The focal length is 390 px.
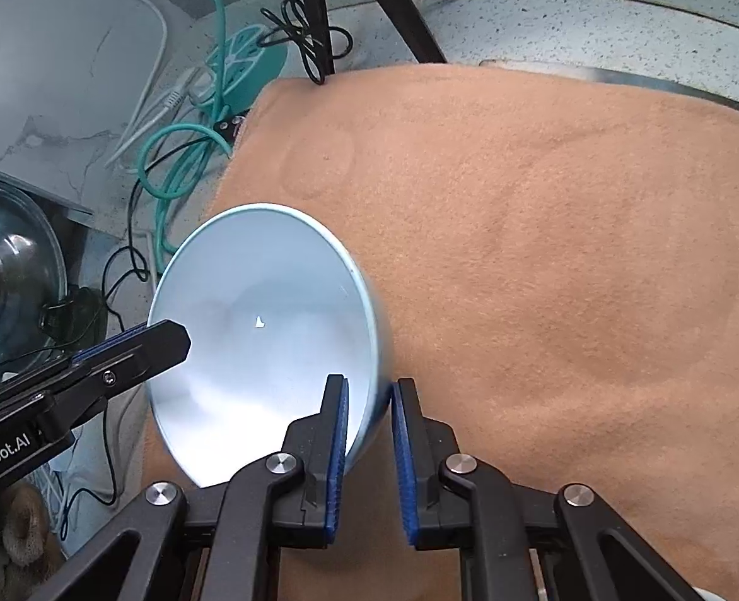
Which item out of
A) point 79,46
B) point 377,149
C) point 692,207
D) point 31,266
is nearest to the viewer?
point 692,207

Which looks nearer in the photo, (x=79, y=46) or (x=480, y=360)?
(x=480, y=360)

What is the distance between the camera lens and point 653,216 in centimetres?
13.8

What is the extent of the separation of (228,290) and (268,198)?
0.099 m

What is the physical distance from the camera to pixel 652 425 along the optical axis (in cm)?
12.3

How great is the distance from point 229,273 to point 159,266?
23.0cm

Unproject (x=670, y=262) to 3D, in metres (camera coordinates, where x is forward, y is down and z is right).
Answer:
(0.132, -0.016, 0.133)

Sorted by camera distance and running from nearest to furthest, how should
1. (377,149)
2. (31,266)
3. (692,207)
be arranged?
(692,207)
(377,149)
(31,266)

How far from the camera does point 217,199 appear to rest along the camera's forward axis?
0.835 ft

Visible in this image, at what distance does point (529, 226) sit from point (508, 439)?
96 millimetres

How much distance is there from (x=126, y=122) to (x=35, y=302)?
0.284 metres

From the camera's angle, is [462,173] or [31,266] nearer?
[462,173]

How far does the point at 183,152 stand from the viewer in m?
0.363

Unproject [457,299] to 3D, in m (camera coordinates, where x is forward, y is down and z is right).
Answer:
(0.174, 0.000, 0.040)

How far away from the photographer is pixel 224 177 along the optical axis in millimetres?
256

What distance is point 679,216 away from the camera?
132 millimetres

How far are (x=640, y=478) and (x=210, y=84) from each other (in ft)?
1.449

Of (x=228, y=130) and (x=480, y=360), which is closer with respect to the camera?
(x=480, y=360)

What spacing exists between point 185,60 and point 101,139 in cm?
15.5

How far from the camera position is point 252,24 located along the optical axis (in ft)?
1.184

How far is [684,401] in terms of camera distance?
0.118 metres

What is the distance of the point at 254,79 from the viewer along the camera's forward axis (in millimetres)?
318

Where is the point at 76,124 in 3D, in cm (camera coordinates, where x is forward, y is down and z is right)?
(31.0, -19.7, -33.2)
